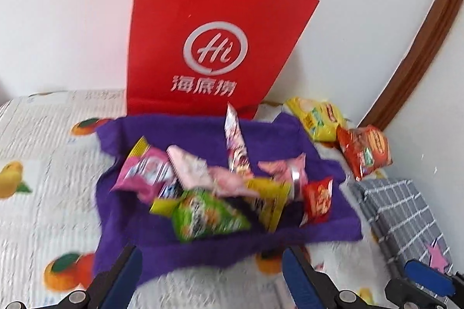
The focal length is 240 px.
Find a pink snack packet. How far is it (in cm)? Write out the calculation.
Location: (147, 170)
Opposite edges: (134, 191), (163, 151)
Span in pixels = √((163 - 134)² + (191 - 151)²) = 49 px
Real span ≈ 5.2 cm
Distance from the camera = focal length · real span / span in pixels = 240 · 5.2 / 49 = 25.5 cm
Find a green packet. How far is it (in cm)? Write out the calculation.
Location: (200, 216)
Opposite edges: (171, 219), (232, 207)
Span in pixels = √((232 - 171)² + (219 - 207)²) = 62 px
Real span ≈ 6.5 cm
Distance from the camera = focal length · real span / span in pixels = 240 · 6.5 / 62 = 25.2 cm
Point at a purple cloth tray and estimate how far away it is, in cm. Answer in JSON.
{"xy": [127, 221], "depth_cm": 23.4}
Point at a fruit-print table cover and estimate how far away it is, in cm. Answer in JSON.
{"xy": [24, 233], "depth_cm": 21.2}
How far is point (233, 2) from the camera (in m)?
0.21
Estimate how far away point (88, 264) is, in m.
0.22
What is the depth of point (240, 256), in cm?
25.8
